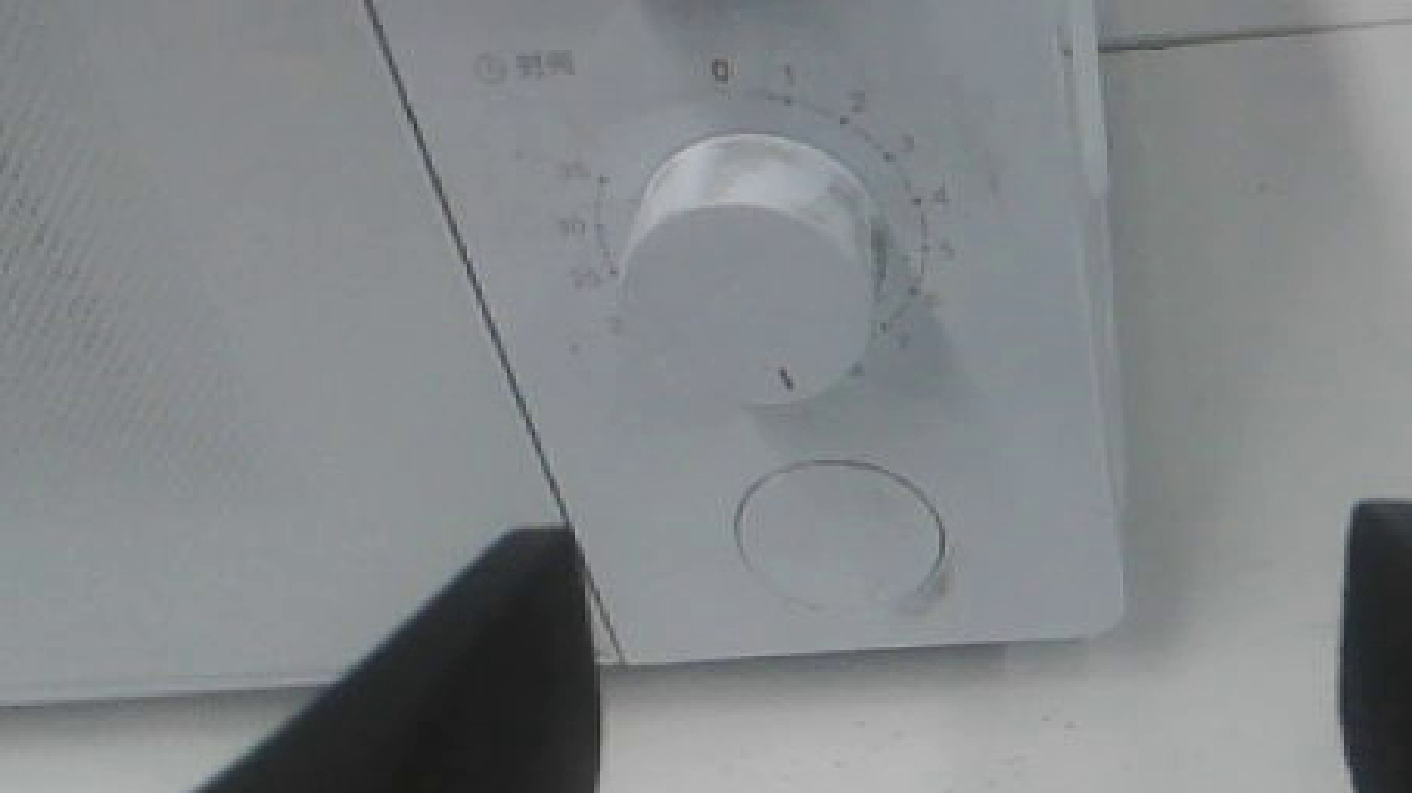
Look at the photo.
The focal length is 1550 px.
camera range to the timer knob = 8.3 in
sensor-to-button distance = 10.1 in
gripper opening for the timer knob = 1.3 in
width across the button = 1.3 in
